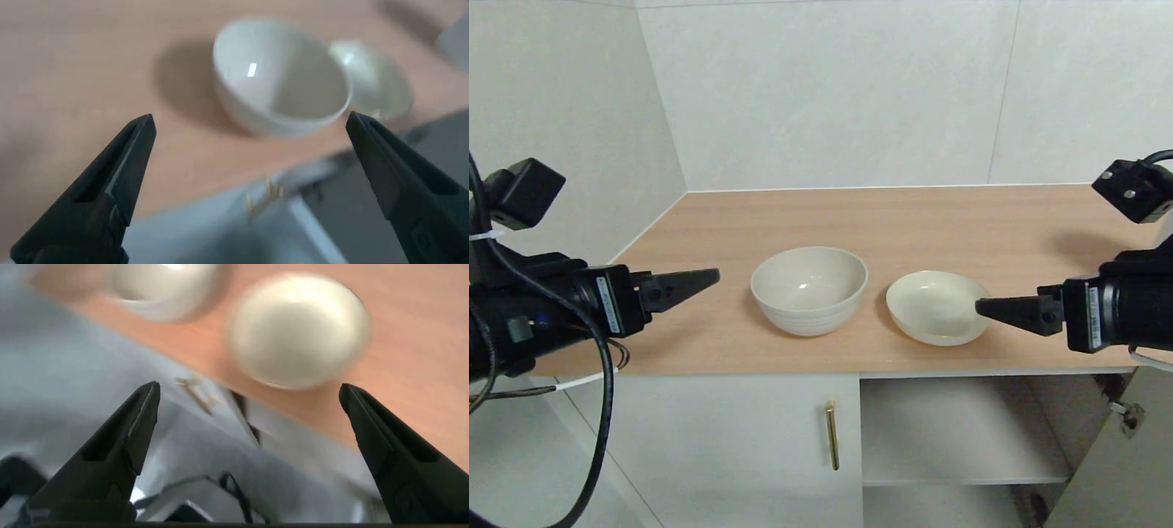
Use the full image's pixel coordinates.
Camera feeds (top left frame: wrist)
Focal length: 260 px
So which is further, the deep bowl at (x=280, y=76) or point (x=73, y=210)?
deep bowl at (x=280, y=76)
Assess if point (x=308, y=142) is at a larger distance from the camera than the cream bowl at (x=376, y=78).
no
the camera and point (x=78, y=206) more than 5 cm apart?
yes
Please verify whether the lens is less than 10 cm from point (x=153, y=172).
no
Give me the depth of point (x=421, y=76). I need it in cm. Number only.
46.7
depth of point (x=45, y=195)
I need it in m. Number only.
0.182
